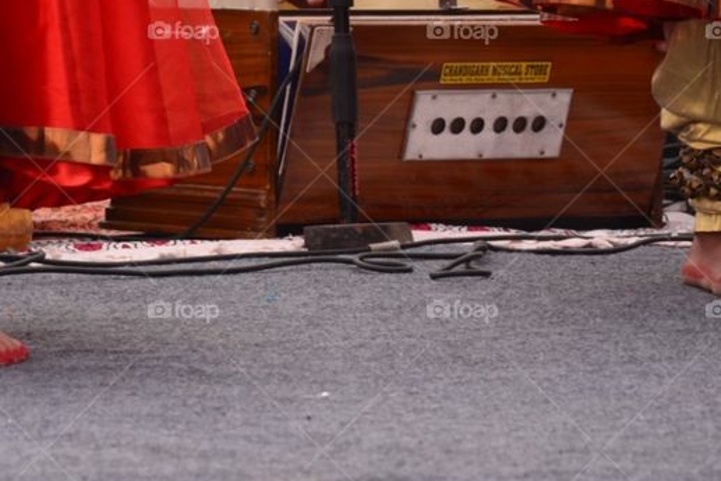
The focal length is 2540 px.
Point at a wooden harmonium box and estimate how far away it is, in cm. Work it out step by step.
Position in the image: (433, 128)
Opposite edges: (110, 208), (654, 116)
Apparent span = √((654 - 110)² + (208 - 116)²) = 552 px
True span ≈ 72.9 cm
Distance from the camera = focal length × true span / apparent span = 2540 × 72.9 / 552 = 335.4 cm
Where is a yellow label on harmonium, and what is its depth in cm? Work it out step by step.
Position in the image: (495, 73)
Opposite edges: (439, 74), (550, 73)
Apparent span = √((550 - 439)² + (74 - 73)²) = 111 px
True span ≈ 14.4 cm
Distance from the camera = focal length × true span / apparent span = 2540 × 14.4 / 111 = 329.5 cm
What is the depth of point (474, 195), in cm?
339.1
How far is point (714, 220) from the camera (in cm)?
272.4
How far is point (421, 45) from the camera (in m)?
3.302
